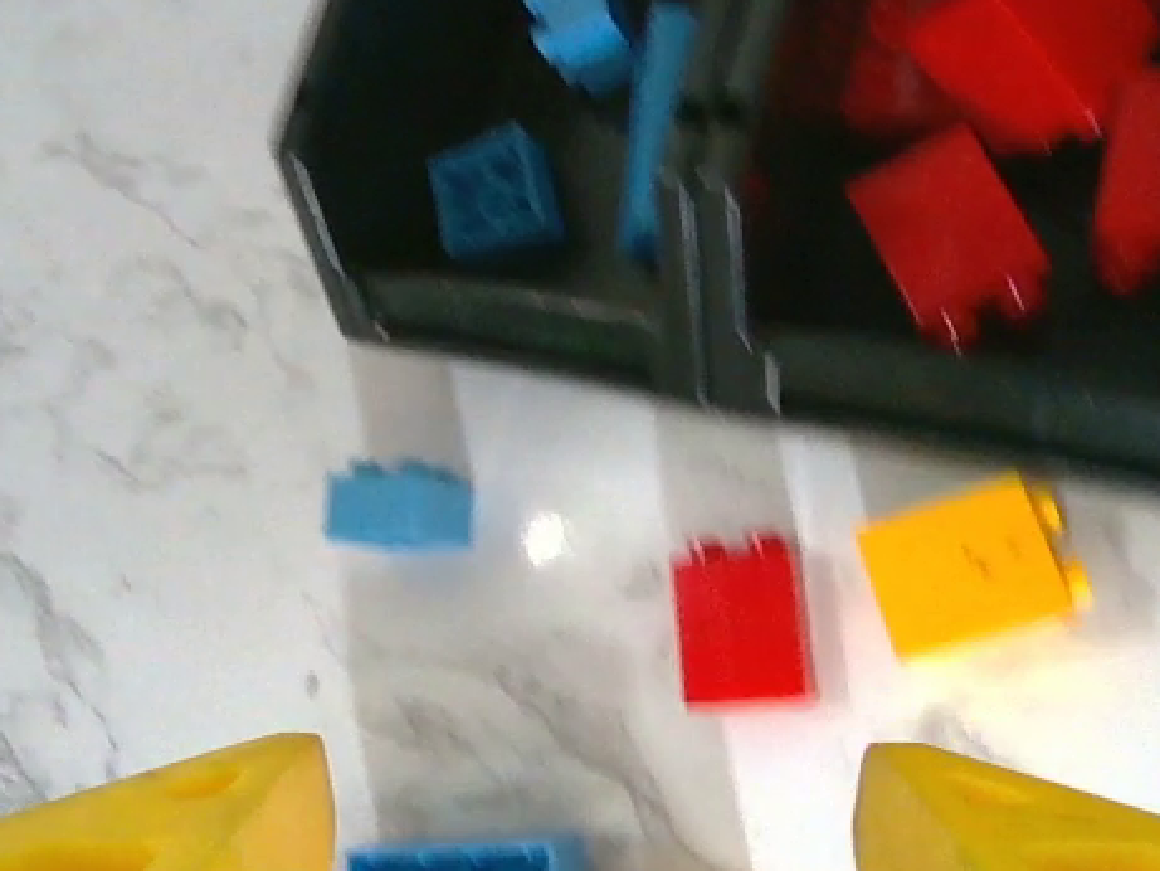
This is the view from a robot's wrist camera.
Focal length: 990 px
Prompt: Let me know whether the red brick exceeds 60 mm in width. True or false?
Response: False

